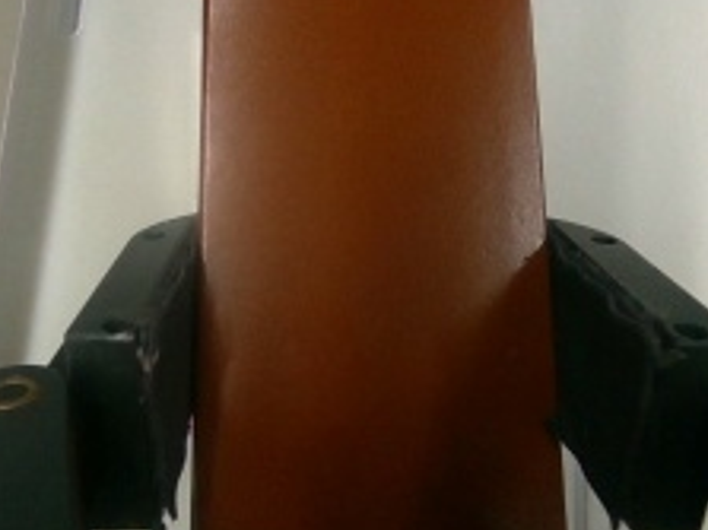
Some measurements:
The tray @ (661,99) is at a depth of 17.6 centimeters.
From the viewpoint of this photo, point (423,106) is 8.7 centimeters away.
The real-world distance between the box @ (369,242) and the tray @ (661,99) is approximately 12.4 centimeters.
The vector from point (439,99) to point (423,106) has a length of 0.2 centimeters.
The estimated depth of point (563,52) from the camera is 17.2 centimeters.
